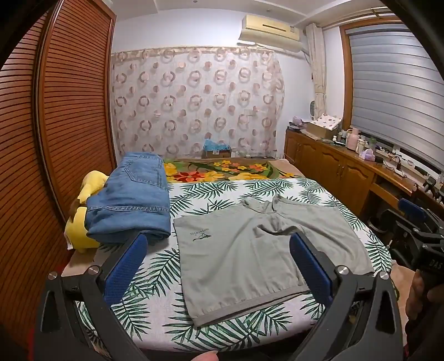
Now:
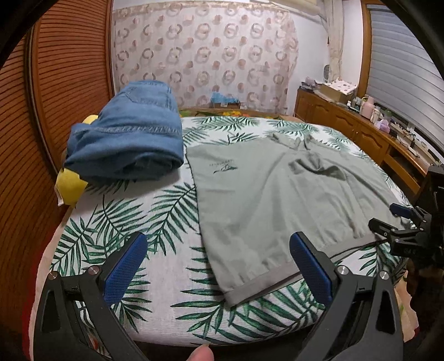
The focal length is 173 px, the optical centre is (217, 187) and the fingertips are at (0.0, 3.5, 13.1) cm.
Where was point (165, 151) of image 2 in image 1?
[157, 228]
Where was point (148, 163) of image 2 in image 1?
[145, 235]
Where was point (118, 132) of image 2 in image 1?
[123, 211]
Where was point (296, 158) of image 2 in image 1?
[259, 224]
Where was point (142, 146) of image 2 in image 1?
[141, 225]
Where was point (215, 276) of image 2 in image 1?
[187, 309]
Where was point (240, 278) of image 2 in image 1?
[201, 311]
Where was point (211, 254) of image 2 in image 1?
[186, 297]
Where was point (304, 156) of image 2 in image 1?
[267, 220]
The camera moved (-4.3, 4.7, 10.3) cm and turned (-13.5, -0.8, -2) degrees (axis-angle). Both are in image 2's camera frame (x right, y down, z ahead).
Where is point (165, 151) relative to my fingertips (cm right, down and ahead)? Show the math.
Match in image 1: (157, 228)
Lens distortion: too large to triangulate
Depth ≈ 21.4 cm
Right of the camera ≈ -6.8 cm
Down from the camera ≈ -4.6 cm
From the fingertips = (right, down, depth) − fingertips = (-6.8, -4.6, 21.4) − (0.0, 3.5, 13.1) = (-6.8, -8.1, 8.3) cm
If I closed now, would that point be between the fingertips? no
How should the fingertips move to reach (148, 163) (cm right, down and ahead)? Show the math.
Match in image 1: (145, 235)
Lens distortion: too large to triangulate
Depth ≈ 21.8 cm
Right of the camera ≈ -9.4 cm
Down from the camera ≈ -3.2 cm
From the fingertips = (right, down, depth) − fingertips = (-9.4, -3.2, 21.8) − (0.0, 3.5, 13.1) = (-9.4, -6.7, 8.7) cm
If I closed now, would that point be between the fingertips? no
